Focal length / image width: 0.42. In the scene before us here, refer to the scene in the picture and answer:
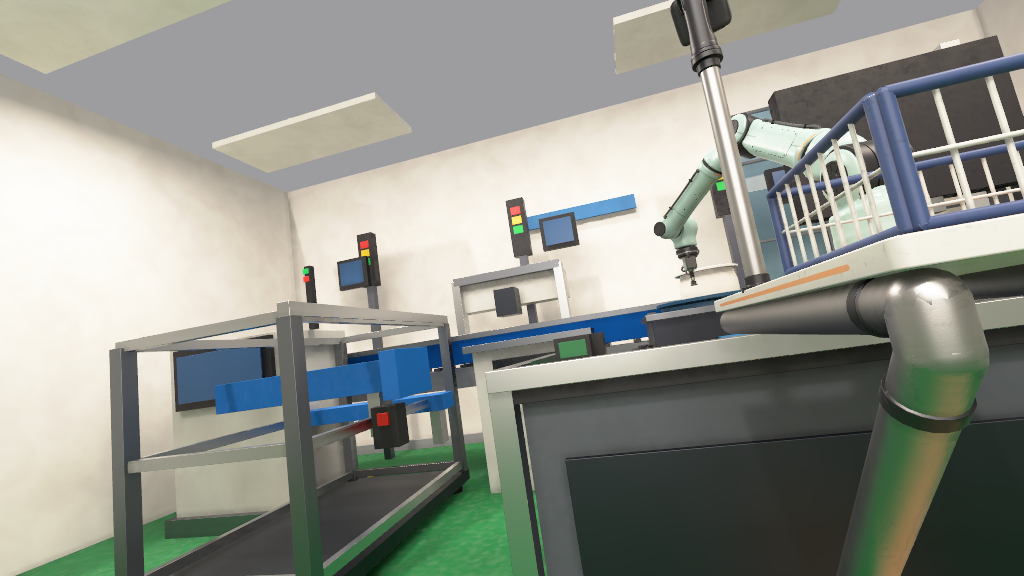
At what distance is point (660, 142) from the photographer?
4.734 meters

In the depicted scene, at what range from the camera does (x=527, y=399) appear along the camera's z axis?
4.028ft

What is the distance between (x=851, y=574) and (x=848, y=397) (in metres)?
0.700

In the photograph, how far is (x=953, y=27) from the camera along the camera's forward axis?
4.168m

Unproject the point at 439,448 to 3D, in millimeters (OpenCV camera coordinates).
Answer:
(-787, 1741, 4838)

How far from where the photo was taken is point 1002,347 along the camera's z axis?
1004 mm

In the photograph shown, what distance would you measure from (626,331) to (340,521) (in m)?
2.130

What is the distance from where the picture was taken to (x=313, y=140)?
177.36 inches

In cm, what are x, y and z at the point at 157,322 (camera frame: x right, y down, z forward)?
(-312.9, 30.5, 393.6)

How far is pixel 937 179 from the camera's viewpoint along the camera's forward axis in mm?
1788

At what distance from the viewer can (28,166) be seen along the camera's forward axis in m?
3.240

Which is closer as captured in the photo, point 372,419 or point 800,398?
point 800,398

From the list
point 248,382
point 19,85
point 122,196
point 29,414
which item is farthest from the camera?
point 122,196

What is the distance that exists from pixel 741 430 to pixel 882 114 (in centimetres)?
95.7

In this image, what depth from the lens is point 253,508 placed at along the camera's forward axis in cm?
299.9

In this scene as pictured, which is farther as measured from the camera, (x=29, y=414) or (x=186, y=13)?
(x=29, y=414)

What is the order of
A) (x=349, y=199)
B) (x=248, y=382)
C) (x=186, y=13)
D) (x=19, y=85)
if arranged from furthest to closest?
(x=349, y=199), (x=19, y=85), (x=186, y=13), (x=248, y=382)

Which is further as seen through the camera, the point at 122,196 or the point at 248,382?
the point at 122,196

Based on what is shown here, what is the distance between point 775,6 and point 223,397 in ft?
15.729

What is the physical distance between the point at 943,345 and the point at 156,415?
4922 millimetres

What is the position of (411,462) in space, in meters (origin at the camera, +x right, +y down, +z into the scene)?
(-0.981, 1.703, 4.351)

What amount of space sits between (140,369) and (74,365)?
467 mm

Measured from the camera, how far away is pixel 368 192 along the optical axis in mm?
5563
